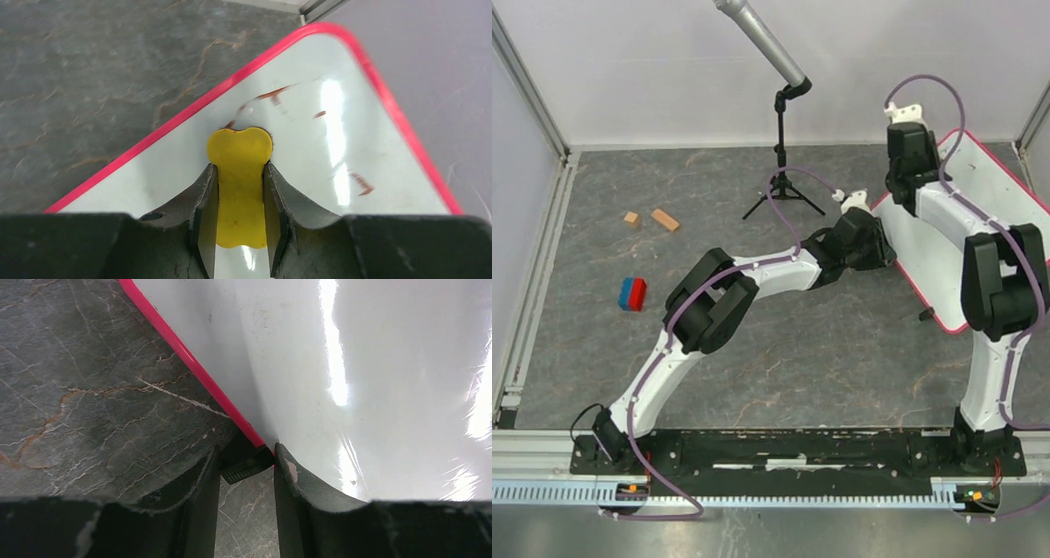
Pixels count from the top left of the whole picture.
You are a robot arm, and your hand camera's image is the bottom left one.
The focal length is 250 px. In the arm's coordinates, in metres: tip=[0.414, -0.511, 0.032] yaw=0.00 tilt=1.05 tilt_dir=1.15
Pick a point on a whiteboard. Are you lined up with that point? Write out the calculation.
Whiteboard: pixel (376, 366)
Going straight down, the gripper lands at: (240, 450)
Offset right in the picture ≈ 0.088 m
Offset up in the picture ≈ 0.057 m
Picture right, in the arm's axes = (cos(yaw), sin(yaw)) = (cos(0.00), sin(0.00)) = (1.000, 0.000)
Picture up, in the arm's axes = (-sin(yaw), cos(yaw)) = (0.000, 1.000)
Move = offset right × picture right + offset up × picture up = 0.088 × (1.000, 0.000) + 0.057 × (0.000, 1.000) = (0.088, 0.057) m
New position = tip + move = (0.414, -0.511) + (0.088, 0.057) = (0.502, -0.454) m
Distance to move = √(0.088² + 0.057²) = 0.105 m
Lined up (within 0.02 m)? 0.105 ≥ 0.02, so no
